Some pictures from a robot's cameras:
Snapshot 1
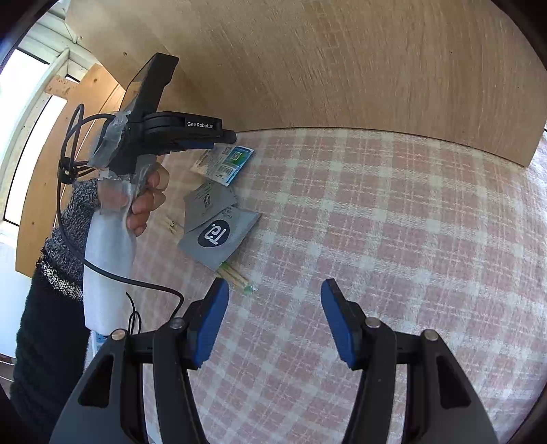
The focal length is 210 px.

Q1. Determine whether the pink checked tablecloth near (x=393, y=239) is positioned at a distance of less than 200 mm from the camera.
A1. Yes.

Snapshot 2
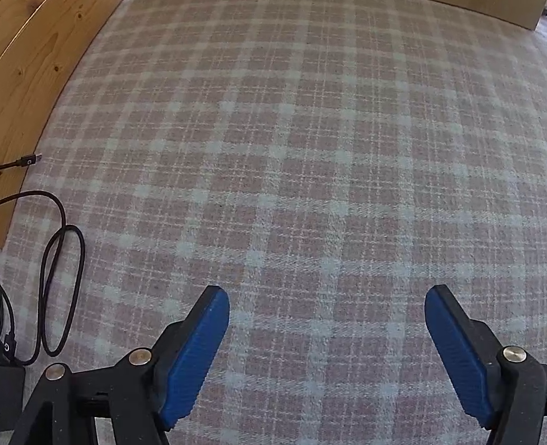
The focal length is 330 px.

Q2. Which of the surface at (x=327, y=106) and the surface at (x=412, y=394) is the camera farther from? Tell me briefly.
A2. Looks like the surface at (x=327, y=106).

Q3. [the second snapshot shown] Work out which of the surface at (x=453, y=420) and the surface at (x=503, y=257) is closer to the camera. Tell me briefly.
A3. The surface at (x=453, y=420) is nearer.

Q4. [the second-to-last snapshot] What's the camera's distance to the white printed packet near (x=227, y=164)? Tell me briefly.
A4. Estimated at 243 mm.

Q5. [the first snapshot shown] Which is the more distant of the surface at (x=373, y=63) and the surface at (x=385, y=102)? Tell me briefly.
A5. The surface at (x=385, y=102) is further away.

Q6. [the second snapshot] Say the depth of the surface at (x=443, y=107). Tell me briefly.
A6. Looks like 236 mm.

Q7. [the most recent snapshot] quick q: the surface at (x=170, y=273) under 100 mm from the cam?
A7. No.

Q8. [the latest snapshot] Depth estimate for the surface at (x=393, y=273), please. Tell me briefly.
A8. Close to 196 mm.

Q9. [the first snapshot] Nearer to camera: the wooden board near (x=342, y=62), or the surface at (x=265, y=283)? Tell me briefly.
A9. The wooden board near (x=342, y=62) is closer.

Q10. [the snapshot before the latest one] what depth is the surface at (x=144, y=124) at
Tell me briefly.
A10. Depth: 128 mm.

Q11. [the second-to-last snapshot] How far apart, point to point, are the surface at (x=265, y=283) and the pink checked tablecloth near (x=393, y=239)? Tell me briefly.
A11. roughly 118 mm

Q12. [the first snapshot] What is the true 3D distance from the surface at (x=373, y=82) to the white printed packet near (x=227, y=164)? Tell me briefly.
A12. Somewhere around 184 mm.

